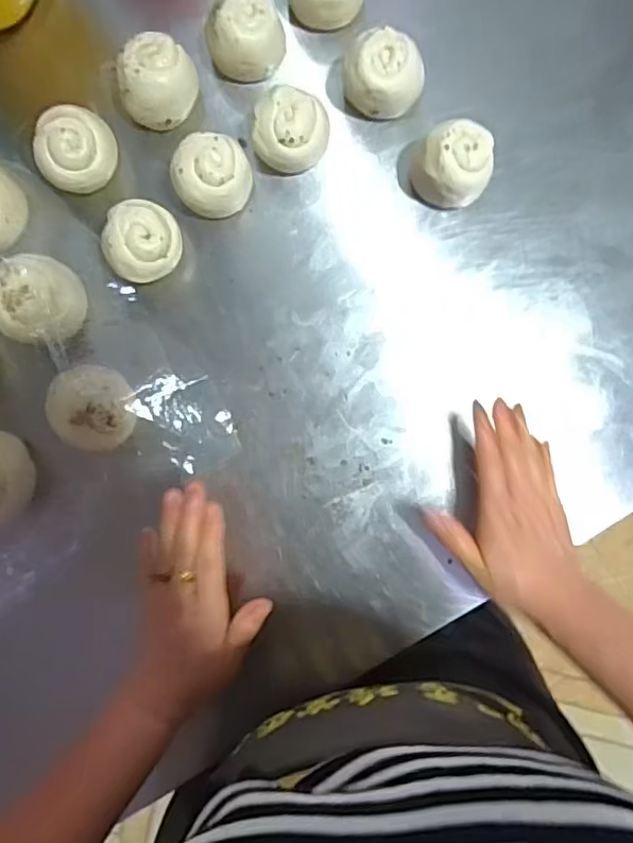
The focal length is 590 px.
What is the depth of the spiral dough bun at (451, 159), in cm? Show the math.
Edges: (451, 119), (451, 210)
Actual size ≈ 7.1 cm
Size in pixels = 210 − 119 = 91 px
Distance = focal length × actual size / size in pixels = 590 × 7.1 / 91 = 46.0 cm
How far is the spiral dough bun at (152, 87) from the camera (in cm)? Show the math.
Edges: (158, 31), (158, 132)
Actual size ≈ 8.1 cm
Size in pixels = 132 − 31 = 101 px
Distance = focal length × actual size / size in pixels = 590 × 8.1 / 101 = 47.3 cm
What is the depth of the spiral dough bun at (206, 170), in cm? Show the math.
Edges: (211, 132), (211, 220)
Actual size ≈ 7.1 cm
Size in pixels = 220 − 132 = 88 px
Distance = focal length × actual size / size in pixels = 590 × 7.1 / 88 = 47.6 cm
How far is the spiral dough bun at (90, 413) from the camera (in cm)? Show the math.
Edges: (45, 414), (135, 414)
Actual size ≈ 7.1 cm
Size in pixels = 135 − 45 = 90 px
Distance = focal length × actual size / size in pixels = 590 × 7.1 / 90 = 46.5 cm
